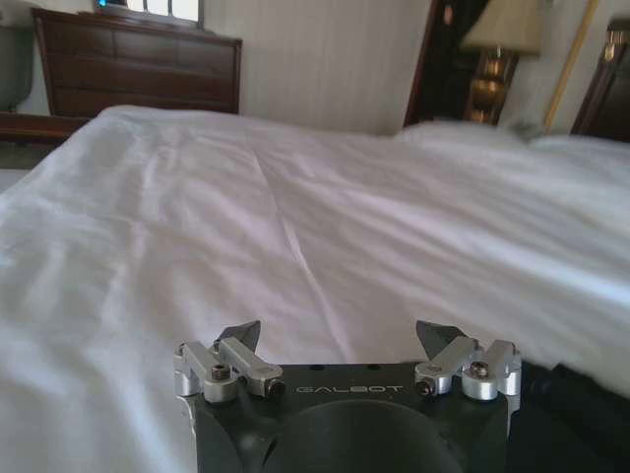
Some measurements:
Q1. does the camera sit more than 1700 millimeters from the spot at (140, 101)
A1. yep

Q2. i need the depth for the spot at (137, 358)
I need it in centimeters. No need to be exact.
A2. 31 centimeters

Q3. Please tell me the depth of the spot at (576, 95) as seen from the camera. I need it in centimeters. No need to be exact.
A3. 196 centimeters

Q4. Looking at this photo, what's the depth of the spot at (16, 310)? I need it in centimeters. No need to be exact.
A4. 33 centimeters

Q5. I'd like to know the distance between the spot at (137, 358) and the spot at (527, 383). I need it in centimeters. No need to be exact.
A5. 33 centimeters

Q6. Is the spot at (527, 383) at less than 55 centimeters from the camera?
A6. yep

